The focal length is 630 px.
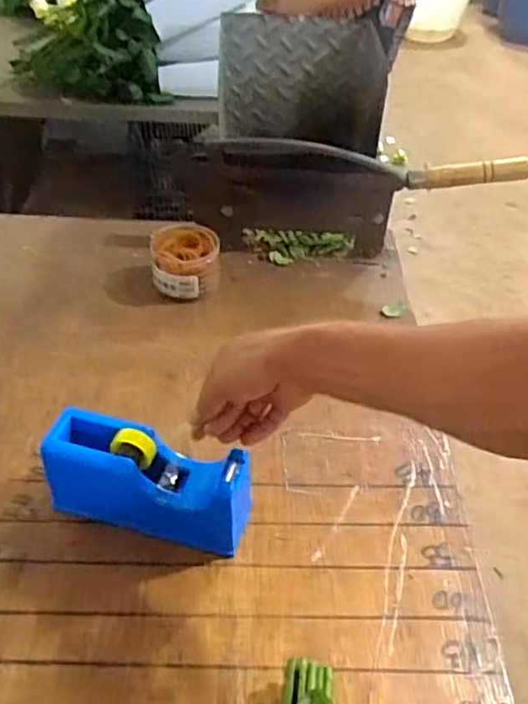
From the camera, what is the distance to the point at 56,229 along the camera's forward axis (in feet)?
3.23

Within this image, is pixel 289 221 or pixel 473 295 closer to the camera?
pixel 289 221

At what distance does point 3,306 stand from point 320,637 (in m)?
0.59

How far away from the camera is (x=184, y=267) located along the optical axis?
86.4cm

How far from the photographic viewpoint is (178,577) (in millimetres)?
585

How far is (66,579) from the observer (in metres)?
0.58

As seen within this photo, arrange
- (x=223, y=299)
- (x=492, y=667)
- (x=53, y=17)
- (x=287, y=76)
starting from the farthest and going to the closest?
(x=53, y=17), (x=287, y=76), (x=223, y=299), (x=492, y=667)

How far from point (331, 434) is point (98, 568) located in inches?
11.66

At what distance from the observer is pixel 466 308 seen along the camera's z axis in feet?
6.73

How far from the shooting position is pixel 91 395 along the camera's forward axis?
755 millimetres

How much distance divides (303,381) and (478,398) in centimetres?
14.0

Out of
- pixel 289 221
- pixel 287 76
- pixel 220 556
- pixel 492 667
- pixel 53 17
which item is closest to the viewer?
pixel 492 667

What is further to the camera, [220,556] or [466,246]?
[466,246]

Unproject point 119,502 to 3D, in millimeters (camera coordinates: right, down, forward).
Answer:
(-140, 145, 597)

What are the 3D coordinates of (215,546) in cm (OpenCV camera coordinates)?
(-4.8, 19.0, 60.3)

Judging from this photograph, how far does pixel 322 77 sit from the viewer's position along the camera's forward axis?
3.712 feet

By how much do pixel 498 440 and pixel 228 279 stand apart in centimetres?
57.5

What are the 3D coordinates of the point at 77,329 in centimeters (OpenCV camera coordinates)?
(-24.7, -2.9, 83.3)

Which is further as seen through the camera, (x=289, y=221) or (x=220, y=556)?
(x=289, y=221)

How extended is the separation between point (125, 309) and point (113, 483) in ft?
1.13

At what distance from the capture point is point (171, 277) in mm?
871

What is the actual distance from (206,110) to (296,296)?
0.65 meters

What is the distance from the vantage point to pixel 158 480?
23.49 inches
